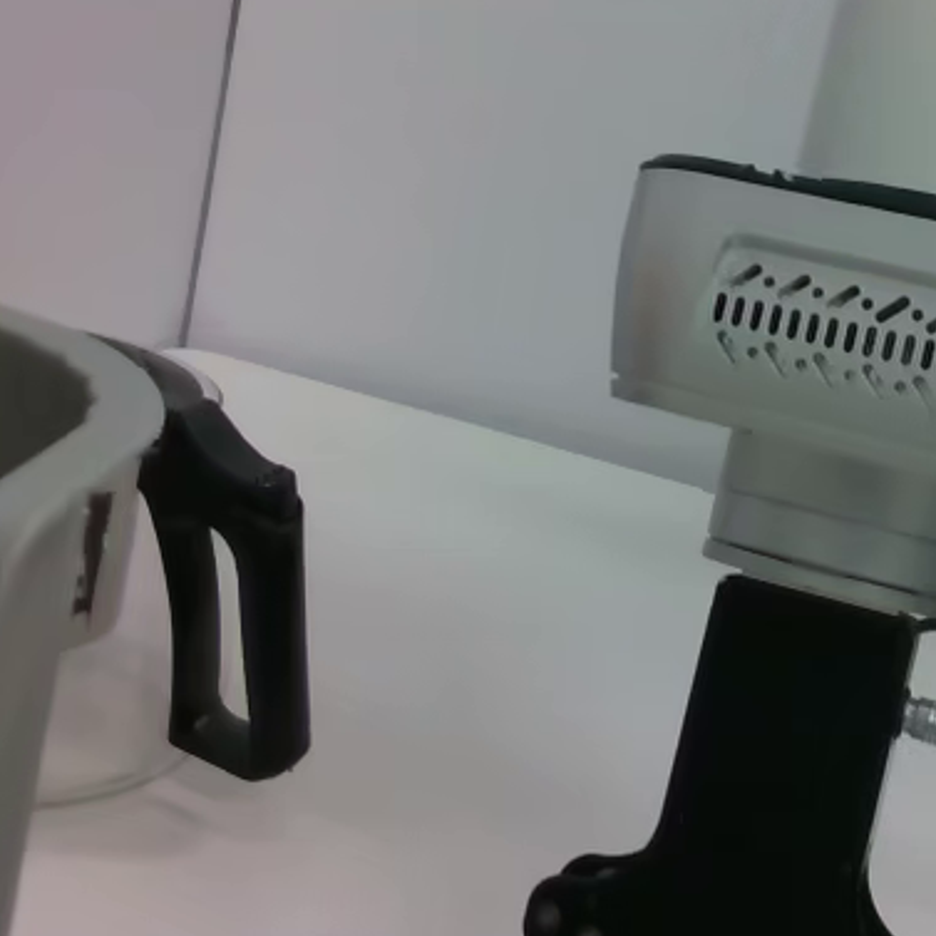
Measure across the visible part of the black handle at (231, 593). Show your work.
Real size ~ 11.4 cm
Edge pixels: (198, 386), (261, 778)
Apparent size = sqrt((261 - 198)**2 + (778 - 386)**2) = 397 px
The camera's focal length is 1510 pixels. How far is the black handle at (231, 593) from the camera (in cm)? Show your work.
Distance = focal length * real size / apparent size = 1510 * 11.4 / 397 = 43.4 cm
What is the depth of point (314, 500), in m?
0.689
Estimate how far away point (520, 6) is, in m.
0.787
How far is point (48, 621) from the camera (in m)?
0.207
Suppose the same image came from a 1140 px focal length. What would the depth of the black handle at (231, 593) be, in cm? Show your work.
Distance = focal length * real size / apparent size = 1140 * 11.4 / 397 = 32.7 cm
